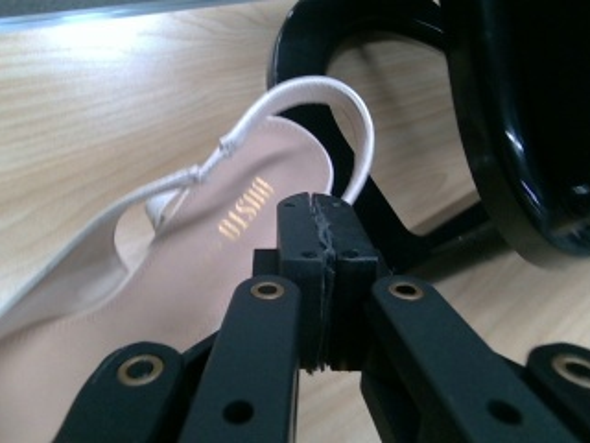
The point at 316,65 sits 0.27 m from the camera.
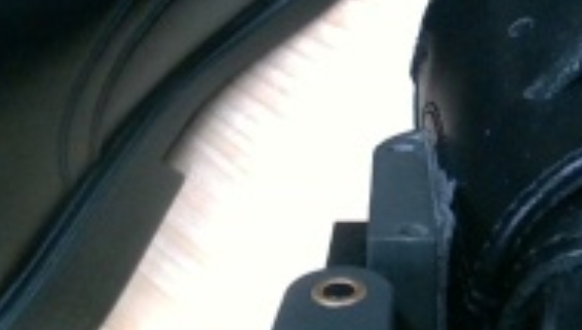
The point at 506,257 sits 0.08 m from the camera.
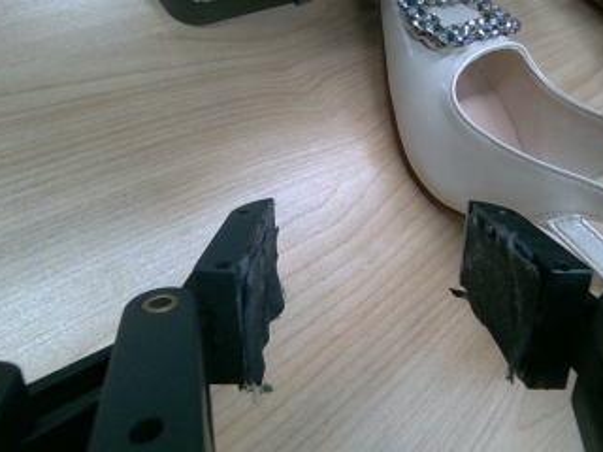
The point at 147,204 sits 0.15 m from the camera.
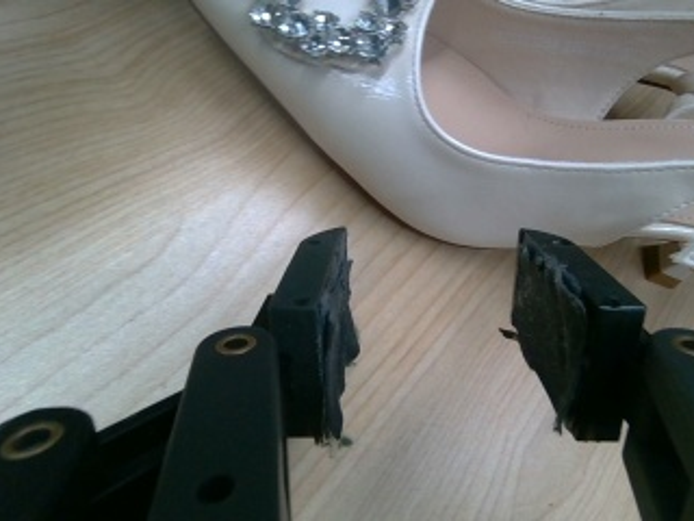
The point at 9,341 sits 0.11 m from the camera.
